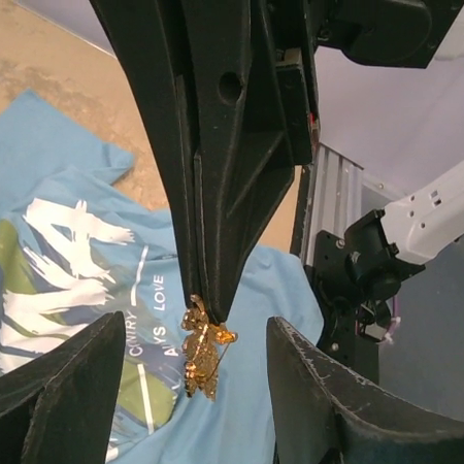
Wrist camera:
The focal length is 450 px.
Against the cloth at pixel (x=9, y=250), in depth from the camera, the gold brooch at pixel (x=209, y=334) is closer.
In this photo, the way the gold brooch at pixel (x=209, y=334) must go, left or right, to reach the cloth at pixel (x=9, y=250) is left.
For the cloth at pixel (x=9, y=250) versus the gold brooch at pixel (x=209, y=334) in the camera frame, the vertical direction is up.
